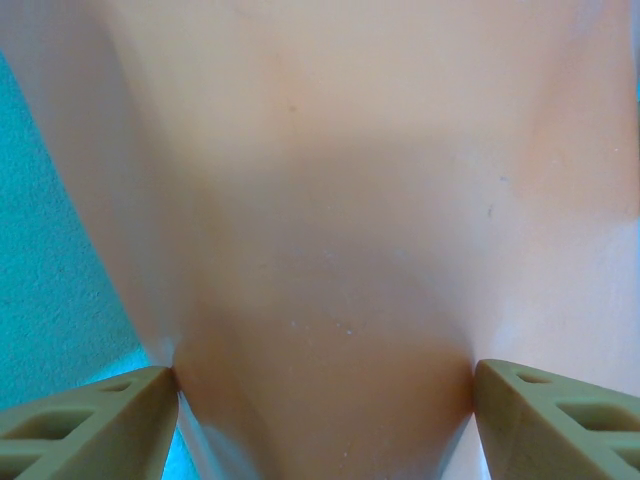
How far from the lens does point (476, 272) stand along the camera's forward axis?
0.103m

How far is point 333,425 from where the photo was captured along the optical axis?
90 mm

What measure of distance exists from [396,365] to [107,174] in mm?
82

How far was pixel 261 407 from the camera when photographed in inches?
3.48

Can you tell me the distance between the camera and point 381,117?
0.307 ft

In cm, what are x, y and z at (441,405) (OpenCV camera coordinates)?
(3.2, 4.2, 9.7)

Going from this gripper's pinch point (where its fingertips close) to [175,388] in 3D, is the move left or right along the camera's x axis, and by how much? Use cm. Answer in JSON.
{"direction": "left", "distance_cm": 3.5}

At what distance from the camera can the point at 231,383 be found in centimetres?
8.8

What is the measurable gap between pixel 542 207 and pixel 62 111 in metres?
0.130

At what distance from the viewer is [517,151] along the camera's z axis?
110mm

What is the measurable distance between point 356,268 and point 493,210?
0.044 m

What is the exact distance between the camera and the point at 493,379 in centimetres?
8.2

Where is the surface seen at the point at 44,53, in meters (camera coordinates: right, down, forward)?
(-0.059, -0.040, 0.084)

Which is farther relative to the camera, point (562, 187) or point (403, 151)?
point (562, 187)

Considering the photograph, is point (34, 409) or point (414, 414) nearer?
point (34, 409)

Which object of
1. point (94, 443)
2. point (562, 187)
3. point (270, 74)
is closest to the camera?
point (94, 443)

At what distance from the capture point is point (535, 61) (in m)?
0.111

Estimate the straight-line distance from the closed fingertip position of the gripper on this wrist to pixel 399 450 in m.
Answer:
0.026

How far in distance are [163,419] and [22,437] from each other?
0.028 meters

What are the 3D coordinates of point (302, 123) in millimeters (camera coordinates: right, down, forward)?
(-3, -26, 88)

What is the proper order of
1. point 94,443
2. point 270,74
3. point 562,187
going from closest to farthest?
point 94,443, point 270,74, point 562,187

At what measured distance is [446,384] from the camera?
0.320 ft

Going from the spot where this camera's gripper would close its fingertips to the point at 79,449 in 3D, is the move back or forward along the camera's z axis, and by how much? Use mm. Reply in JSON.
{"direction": "back", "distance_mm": 35}

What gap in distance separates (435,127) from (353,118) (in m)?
0.023

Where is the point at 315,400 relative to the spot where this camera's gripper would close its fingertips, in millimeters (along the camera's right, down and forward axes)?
(-1, 3, -4)

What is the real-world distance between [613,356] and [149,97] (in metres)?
0.168

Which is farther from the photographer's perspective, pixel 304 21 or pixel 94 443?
pixel 304 21
